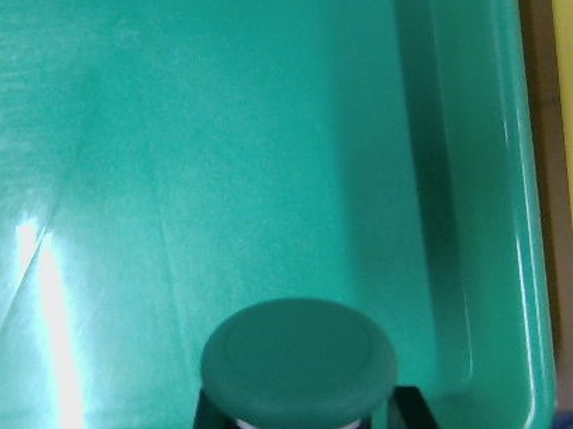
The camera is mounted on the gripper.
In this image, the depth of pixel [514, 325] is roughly 22.9 cm.
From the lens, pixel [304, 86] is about 23.4 cm away.
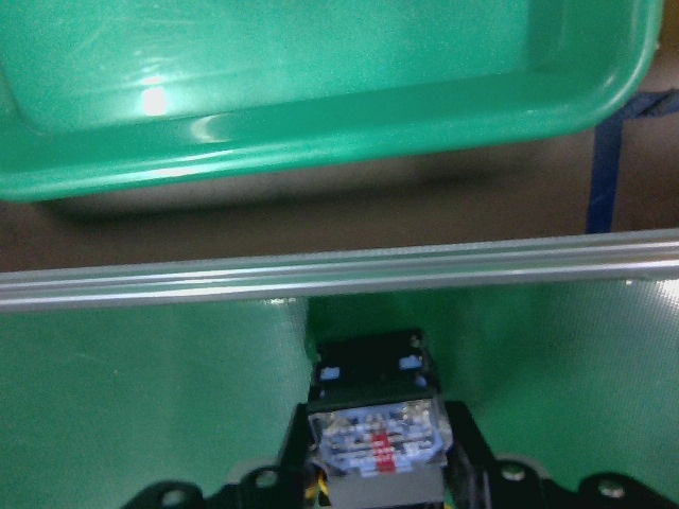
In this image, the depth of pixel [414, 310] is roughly 14.5 cm.
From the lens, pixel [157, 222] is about 21.1 cm away.
